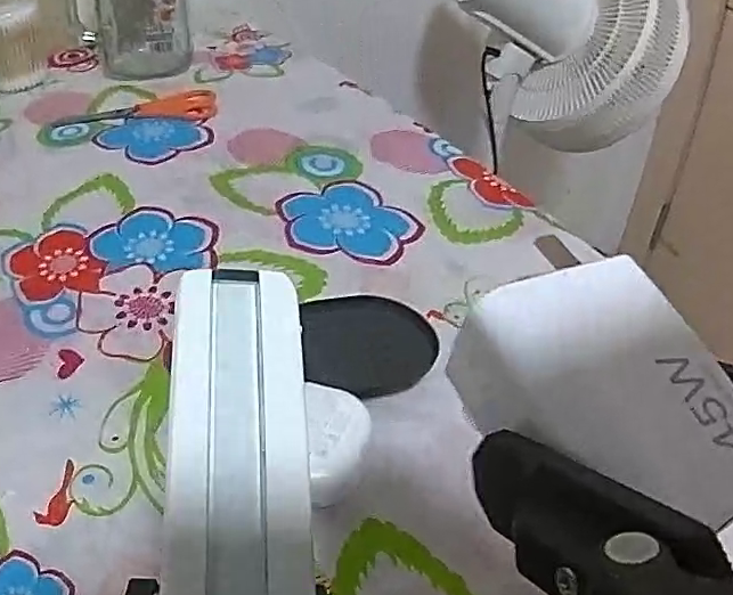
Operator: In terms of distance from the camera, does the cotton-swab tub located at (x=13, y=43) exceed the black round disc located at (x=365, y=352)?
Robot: yes
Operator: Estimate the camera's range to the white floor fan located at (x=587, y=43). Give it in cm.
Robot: 76.7 cm
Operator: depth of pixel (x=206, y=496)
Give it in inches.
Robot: 3.6 in
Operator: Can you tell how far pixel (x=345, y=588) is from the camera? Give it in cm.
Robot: 24.2 cm
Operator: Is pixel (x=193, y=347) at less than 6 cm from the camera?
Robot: no
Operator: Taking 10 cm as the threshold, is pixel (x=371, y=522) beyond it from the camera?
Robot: yes
